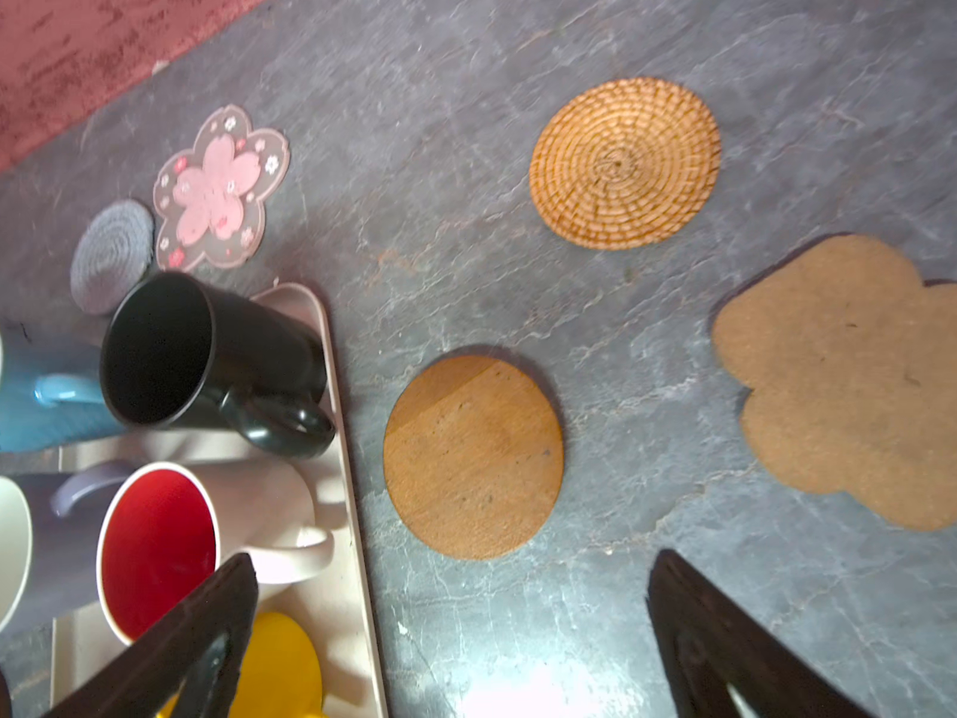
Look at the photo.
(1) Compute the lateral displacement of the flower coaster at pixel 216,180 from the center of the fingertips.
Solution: Left 21.0 centimetres
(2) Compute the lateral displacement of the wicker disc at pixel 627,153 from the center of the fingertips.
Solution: Right 10.8 centimetres
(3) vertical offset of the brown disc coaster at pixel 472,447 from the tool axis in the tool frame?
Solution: Down 6.5 centimetres
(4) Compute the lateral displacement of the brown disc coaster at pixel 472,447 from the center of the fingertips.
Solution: Right 1.3 centimetres
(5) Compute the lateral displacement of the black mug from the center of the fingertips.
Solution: Left 11.9 centimetres
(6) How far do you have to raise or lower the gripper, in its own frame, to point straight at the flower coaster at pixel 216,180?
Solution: Up 5.4 centimetres
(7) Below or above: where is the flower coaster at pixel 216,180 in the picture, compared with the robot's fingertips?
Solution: Above
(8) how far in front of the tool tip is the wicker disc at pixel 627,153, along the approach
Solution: ~20.9 centimetres
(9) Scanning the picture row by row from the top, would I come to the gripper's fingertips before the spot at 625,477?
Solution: No
